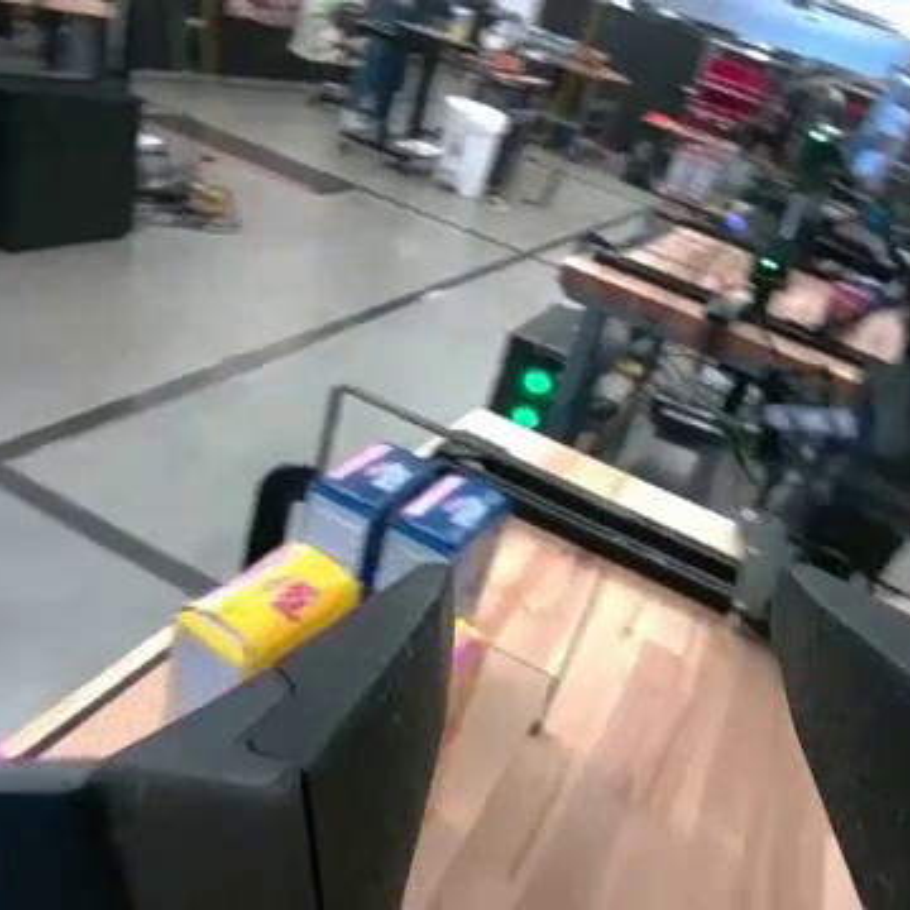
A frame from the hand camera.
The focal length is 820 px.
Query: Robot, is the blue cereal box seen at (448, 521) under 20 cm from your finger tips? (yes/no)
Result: no
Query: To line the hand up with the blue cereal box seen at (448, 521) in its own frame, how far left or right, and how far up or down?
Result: left by 6.7 cm, down by 12.6 cm
